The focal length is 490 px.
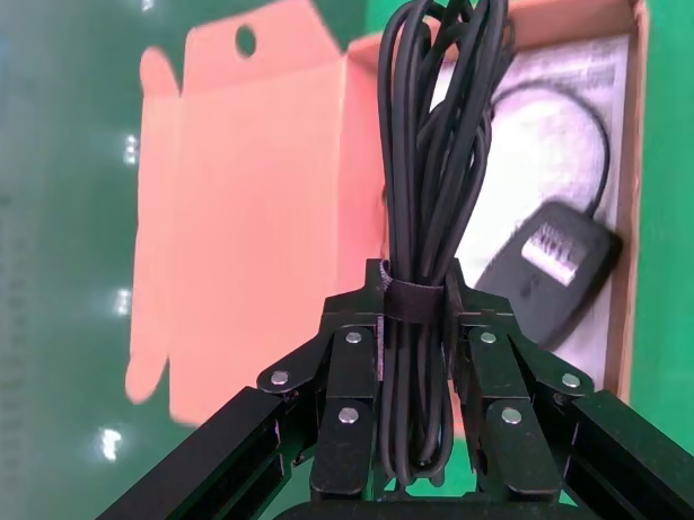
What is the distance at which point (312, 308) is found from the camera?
332mm

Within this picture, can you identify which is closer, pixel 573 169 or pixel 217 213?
pixel 573 169

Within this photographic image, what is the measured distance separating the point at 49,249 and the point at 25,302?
0.07 m

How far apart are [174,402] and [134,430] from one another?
155 mm

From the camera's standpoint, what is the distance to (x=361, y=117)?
332 millimetres

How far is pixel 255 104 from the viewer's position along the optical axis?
0.37 meters

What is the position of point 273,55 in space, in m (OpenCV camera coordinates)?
(-0.053, -0.149, 0.365)

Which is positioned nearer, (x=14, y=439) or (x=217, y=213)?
(x=217, y=213)

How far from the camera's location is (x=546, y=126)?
0.907 feet

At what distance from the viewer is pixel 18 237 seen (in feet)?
2.06

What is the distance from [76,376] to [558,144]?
22.66 inches

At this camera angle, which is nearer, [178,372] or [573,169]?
[573,169]

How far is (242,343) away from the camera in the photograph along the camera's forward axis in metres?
0.38

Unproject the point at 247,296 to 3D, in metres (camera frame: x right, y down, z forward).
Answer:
(-0.073, 0.027, 0.373)

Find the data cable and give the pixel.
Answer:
(437,159)

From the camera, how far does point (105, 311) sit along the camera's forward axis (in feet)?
1.85

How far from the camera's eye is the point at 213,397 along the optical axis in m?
0.39

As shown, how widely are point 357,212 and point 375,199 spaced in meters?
0.02
